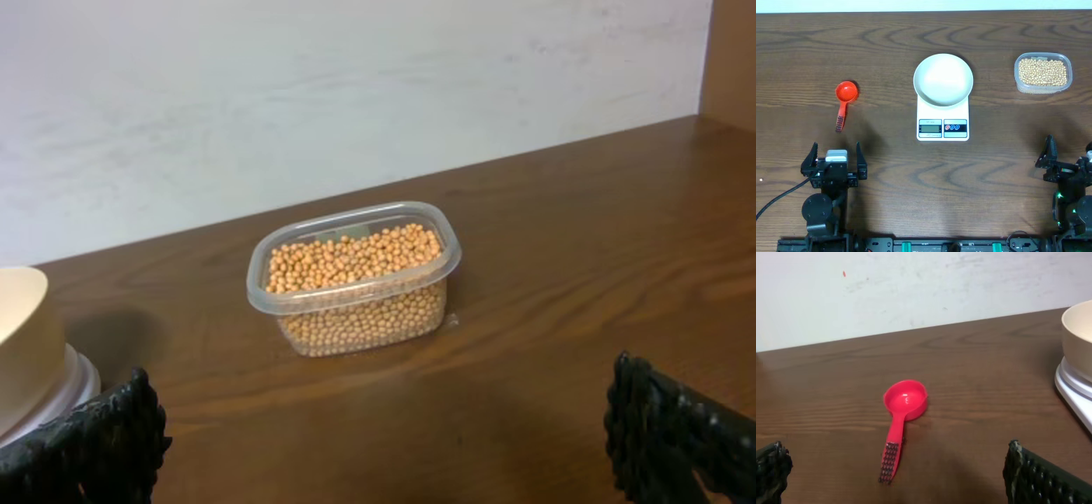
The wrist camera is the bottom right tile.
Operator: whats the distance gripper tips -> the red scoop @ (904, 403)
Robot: approx. 10.1 inches
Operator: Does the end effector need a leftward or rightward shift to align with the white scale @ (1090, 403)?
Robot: right
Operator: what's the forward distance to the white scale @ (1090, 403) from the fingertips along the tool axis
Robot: approx. 6.2 inches
